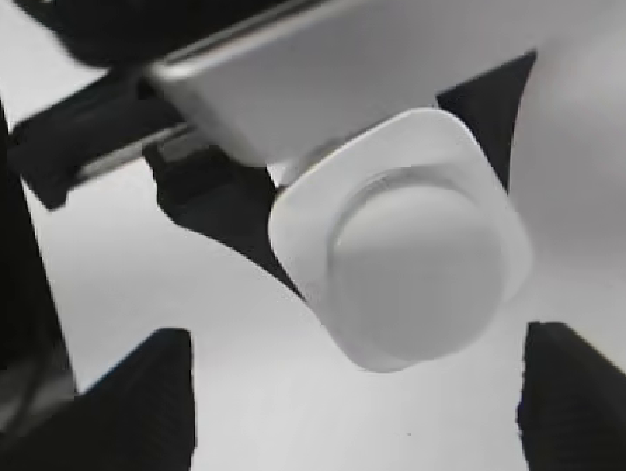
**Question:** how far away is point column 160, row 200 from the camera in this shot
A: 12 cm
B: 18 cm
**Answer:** B

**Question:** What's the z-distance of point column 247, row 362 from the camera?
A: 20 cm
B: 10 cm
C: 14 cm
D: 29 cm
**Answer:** D

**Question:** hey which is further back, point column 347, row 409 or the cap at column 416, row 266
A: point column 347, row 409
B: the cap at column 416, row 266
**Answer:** A

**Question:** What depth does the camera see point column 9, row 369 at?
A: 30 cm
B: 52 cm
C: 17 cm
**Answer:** A

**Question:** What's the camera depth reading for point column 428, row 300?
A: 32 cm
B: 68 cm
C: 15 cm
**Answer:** C

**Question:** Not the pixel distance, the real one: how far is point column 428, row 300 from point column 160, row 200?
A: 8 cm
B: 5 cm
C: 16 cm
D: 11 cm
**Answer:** A

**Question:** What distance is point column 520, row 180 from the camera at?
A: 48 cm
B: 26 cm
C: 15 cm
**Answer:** B

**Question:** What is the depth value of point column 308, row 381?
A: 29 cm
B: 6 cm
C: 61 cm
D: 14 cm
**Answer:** A

